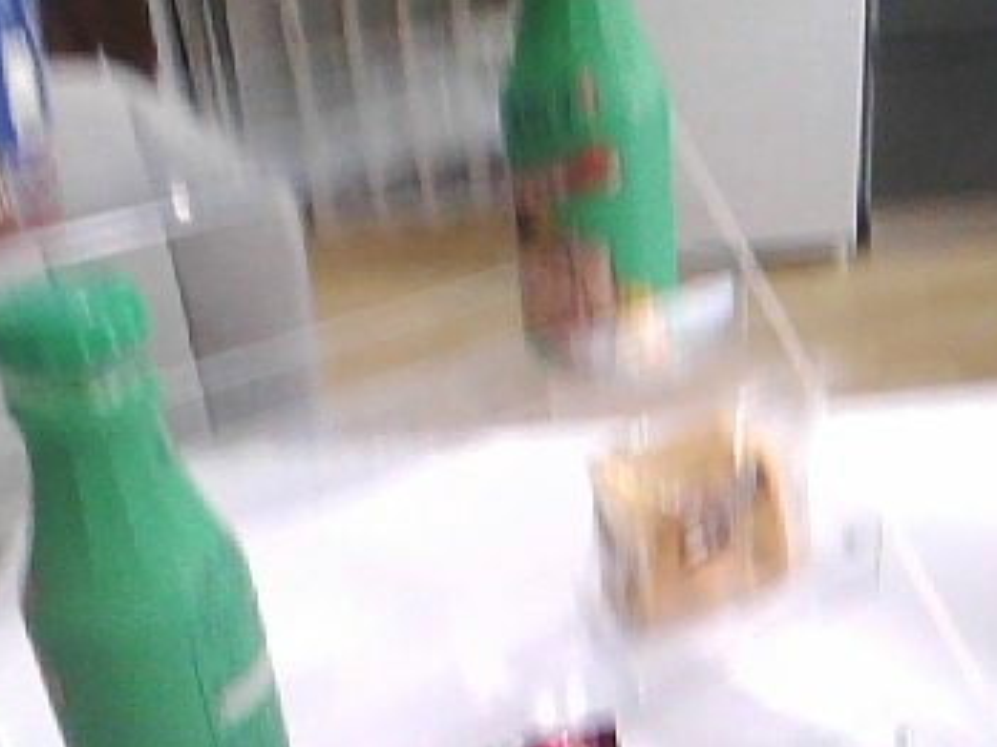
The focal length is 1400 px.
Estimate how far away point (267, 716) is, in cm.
43.8
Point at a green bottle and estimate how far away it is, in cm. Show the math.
Position in the image: (141, 608)
Edges: (28, 619), (238, 551)
Span in the image = √((238 − 28)² + (619 − 551)²) = 221 px
Physical span ≈ 6.1 cm
Depth = focal length × physical span / span in the image = 1400 × 6.1 / 221 = 38.6 cm
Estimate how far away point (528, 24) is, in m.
0.511
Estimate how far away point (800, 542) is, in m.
0.577
